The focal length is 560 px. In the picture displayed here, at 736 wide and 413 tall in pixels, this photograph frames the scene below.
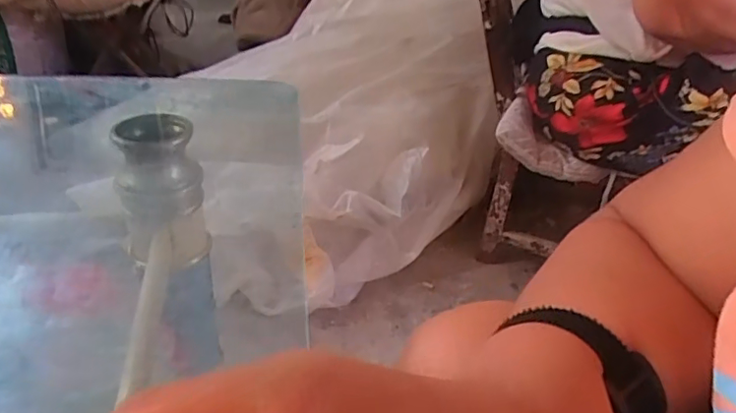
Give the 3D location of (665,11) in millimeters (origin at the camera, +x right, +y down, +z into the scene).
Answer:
(338, -222, 636)

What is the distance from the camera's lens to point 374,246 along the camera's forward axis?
1.007m

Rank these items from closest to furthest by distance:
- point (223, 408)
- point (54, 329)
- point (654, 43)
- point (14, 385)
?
point (223, 408)
point (14, 385)
point (54, 329)
point (654, 43)

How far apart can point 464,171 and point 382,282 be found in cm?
27.6

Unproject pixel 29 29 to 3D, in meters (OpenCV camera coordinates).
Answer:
(-0.874, -0.455, 1.444)

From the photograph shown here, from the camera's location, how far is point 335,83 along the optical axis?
3.724 ft

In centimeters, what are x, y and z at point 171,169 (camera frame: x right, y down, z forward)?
(-17.8, -3.3, 50.8)

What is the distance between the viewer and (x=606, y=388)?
8.70 inches

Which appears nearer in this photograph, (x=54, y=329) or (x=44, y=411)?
(x=44, y=411)

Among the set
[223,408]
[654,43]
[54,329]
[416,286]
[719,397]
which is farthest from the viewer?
[416,286]

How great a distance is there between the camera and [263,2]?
1.904 m

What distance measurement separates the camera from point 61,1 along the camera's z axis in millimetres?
1372

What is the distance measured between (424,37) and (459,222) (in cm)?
38.1

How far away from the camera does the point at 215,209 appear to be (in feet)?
2.920

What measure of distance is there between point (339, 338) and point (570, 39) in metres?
0.581

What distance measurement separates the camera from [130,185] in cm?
50.6

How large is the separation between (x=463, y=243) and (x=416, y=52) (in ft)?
1.284

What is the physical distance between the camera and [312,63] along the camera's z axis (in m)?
1.088

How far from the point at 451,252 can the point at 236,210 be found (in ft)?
1.431

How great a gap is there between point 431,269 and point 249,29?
1.358 metres

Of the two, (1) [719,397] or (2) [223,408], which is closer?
(2) [223,408]

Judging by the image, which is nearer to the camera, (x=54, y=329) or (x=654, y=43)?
(x=54, y=329)

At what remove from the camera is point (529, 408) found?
0.619 ft
